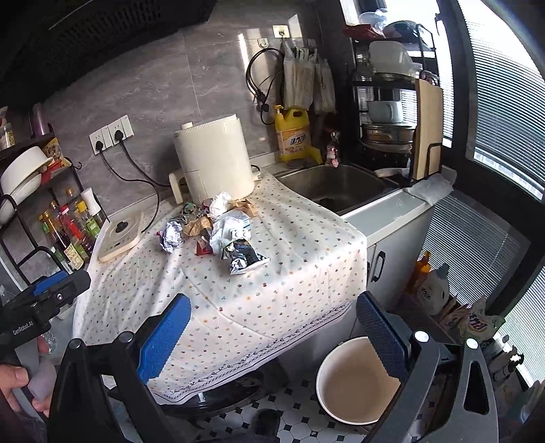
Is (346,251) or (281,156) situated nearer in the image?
(346,251)

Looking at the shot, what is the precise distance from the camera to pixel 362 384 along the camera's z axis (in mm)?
498

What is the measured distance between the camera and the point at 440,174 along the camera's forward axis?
55.0 cm

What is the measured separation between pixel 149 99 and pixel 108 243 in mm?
517

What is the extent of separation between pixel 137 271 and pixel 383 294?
0.805 meters

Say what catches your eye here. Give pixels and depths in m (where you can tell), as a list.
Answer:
- tiled floor [293,419]
- dotted tablecloth [279,272]: 0.377 m

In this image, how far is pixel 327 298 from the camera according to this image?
44.6cm

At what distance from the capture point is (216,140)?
1.651 ft

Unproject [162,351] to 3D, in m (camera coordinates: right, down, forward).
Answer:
(-0.051, 0.054, 0.076)

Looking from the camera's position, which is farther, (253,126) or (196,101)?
(253,126)

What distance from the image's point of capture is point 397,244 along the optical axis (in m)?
0.529

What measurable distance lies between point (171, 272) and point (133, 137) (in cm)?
54.0

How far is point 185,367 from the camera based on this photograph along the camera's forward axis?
0.364 m

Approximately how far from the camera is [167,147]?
65.9cm

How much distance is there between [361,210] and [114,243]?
730mm

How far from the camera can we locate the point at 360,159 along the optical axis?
708 mm

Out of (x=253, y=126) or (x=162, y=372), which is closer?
(x=162, y=372)

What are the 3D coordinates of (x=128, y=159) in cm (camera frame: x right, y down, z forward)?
(-53.5, -27.6, 60.7)
